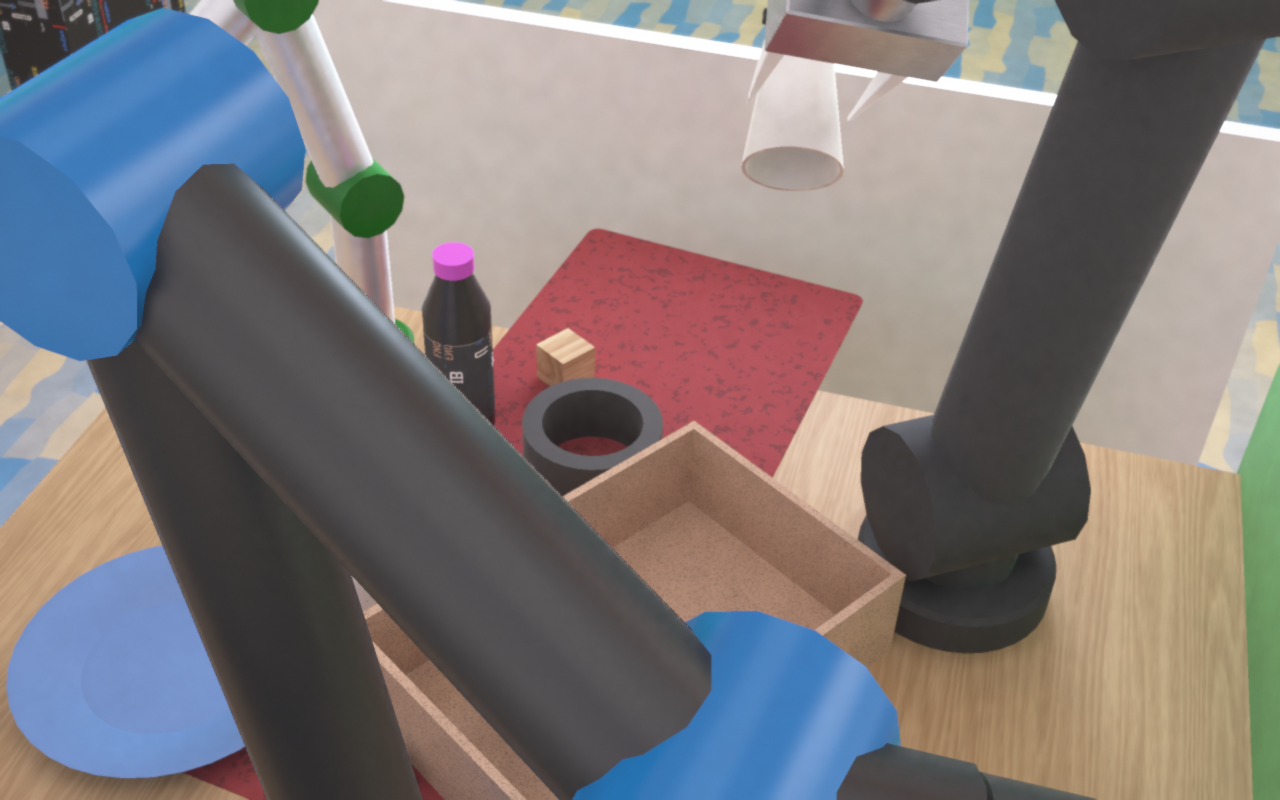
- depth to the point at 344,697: 609 mm
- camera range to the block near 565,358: 1201 mm
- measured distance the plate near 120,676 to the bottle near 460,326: 336 mm
